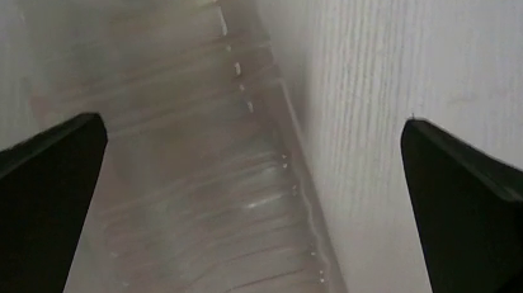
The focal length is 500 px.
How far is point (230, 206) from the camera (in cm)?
23.5
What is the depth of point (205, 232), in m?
0.235
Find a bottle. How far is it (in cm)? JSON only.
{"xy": [216, 256], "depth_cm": 23.7}
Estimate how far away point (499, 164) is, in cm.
10.5
